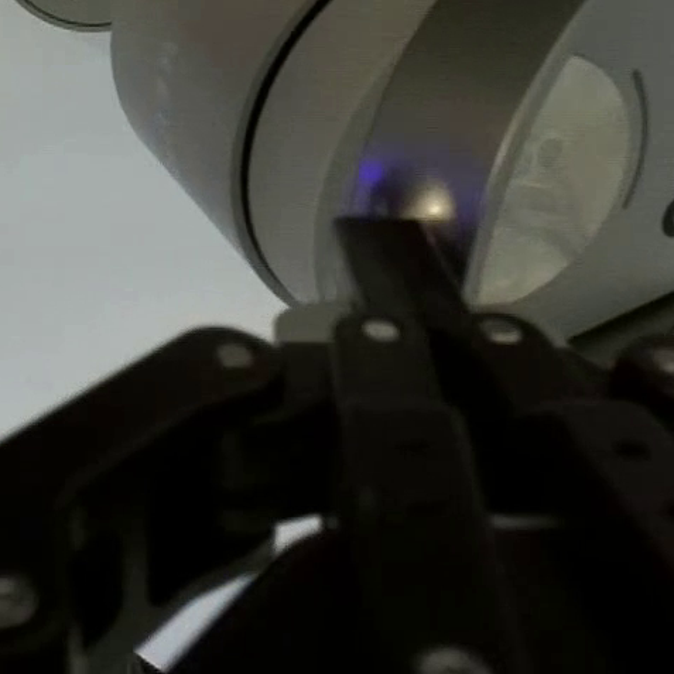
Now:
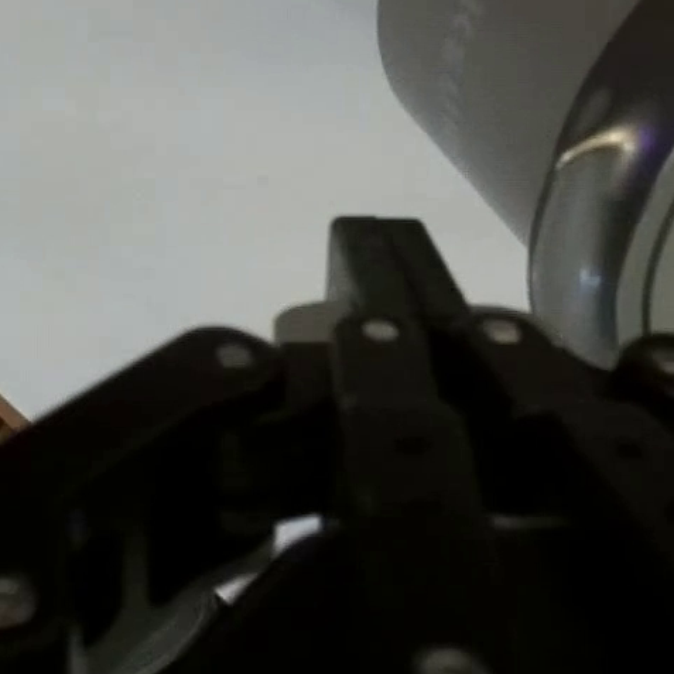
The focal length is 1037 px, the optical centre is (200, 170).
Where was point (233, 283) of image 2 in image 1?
[102, 339]
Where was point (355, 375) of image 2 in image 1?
on the gripper
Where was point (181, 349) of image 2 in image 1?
on the gripper
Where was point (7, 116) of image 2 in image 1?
out of view
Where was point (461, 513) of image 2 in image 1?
on the gripper
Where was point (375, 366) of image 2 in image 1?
on the gripper
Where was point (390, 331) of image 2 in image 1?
on the gripper
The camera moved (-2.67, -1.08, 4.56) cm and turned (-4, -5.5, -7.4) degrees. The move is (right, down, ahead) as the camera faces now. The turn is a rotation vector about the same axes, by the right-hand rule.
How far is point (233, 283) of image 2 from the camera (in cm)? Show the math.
Same point in image 1: (102, 339)
Lens distortion: small
Without the rotation = (102, 339) rotated by (4, 5.5, 7.4) degrees = (186, 257)
Parallax in x = 186 − 233 = -47 px
Pixels from centre = 186 − 200 = -14 px
Depth = (focal length × move right − pixels from centre × move ahead) ÷ parallax = (1037 × (-2.67) − (-14) × 4.56) ÷ (-47) = (-2768.79 − (-63.84)) ÷ (-47) = -2704.95 ÷ (-47) = 57.6 cm
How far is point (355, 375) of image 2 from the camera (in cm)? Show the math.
Same point in image 1: it moves with the camera, so can't triangulate
Depth ≈ 11.6 cm
